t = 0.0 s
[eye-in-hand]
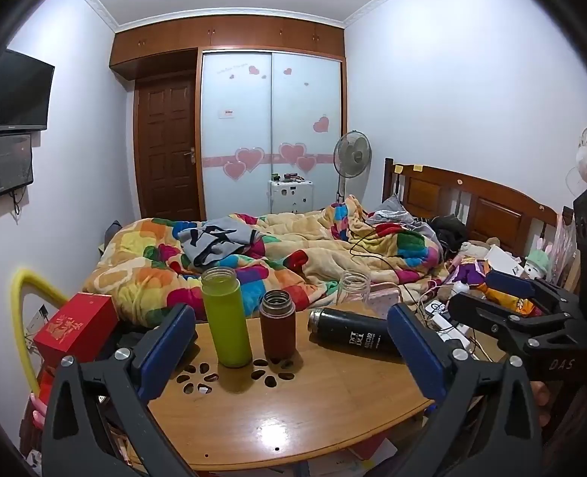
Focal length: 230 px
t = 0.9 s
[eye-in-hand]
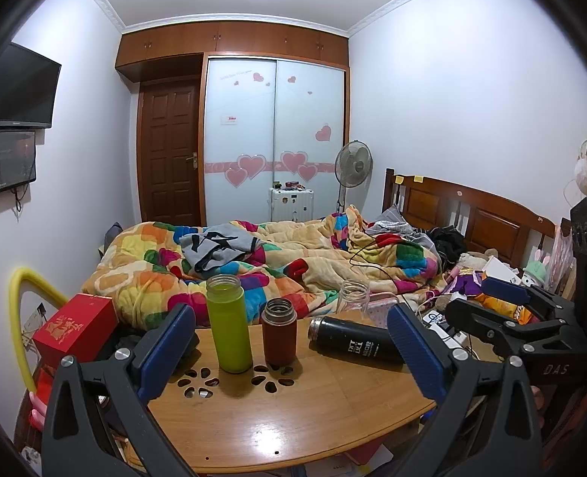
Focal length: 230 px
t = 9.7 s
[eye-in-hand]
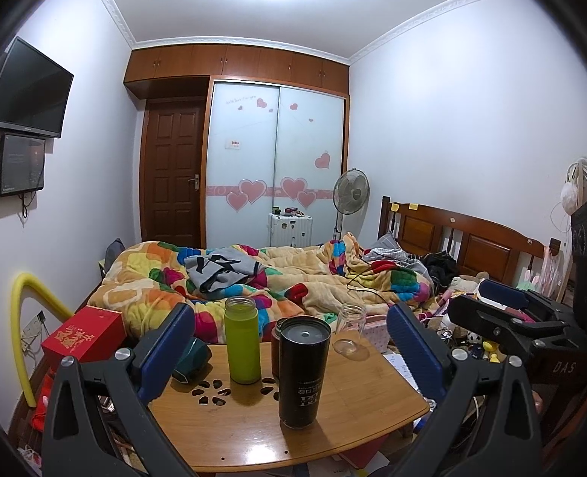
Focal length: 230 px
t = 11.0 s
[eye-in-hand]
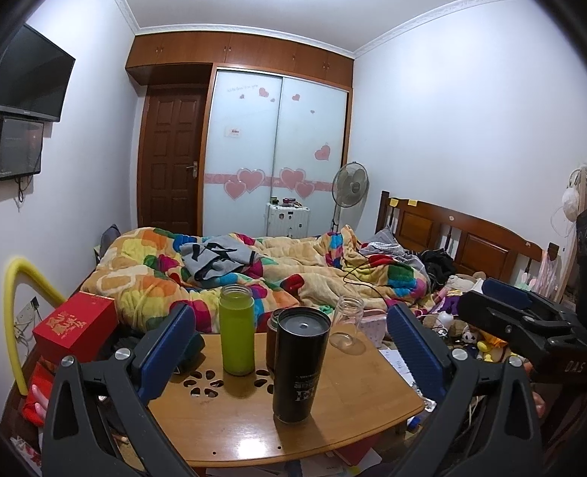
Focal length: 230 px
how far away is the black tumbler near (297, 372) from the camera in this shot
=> It's roughly 24.7 centimeters from the lens.
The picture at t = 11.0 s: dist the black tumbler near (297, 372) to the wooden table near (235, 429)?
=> 17.0 centimeters or so.
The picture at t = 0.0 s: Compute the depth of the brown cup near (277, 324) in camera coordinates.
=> About 35.2 centimeters.
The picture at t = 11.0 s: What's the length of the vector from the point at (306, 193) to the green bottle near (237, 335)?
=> Just about 224.4 centimeters.
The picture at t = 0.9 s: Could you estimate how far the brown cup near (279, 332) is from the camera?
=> That's 35.7 centimeters.
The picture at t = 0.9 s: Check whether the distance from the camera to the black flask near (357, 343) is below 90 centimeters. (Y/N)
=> Y.
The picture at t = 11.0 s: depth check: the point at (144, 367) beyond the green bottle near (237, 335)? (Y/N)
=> N.
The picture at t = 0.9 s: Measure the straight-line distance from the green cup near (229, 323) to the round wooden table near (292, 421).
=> 18.6 centimeters
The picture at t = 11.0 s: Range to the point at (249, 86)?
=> 199.7 centimeters from the camera.
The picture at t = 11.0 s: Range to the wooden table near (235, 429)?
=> Maybe 26.5 centimeters.
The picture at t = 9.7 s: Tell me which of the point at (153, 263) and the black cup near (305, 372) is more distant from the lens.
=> Looks like the point at (153, 263).
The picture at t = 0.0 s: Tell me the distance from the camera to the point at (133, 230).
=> 97.5 centimeters, roughly.
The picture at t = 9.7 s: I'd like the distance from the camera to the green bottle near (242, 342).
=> Maybe 37.1 centimeters.
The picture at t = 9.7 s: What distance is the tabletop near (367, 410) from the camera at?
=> Roughly 32.8 centimeters.
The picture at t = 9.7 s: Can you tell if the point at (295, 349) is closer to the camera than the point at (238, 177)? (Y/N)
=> Y.
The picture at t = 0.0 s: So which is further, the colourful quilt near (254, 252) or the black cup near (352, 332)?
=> Probably the colourful quilt.
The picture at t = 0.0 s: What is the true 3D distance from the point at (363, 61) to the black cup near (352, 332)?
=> approx 240.9 centimeters
